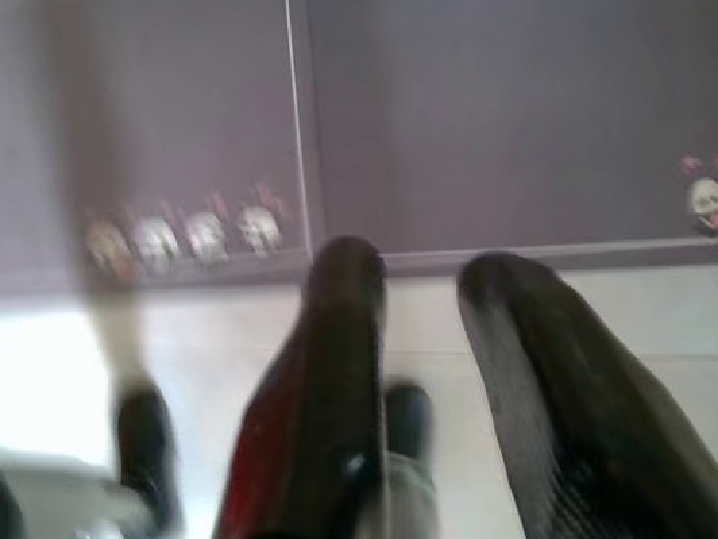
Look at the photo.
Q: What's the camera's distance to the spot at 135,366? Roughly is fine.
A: 0.69 meters
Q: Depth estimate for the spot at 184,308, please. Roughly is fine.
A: 0.68 meters
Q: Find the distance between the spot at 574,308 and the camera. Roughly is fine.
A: 0.07 meters
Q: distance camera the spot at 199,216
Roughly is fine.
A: 0.68 meters
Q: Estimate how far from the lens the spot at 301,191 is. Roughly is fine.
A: 0.67 meters
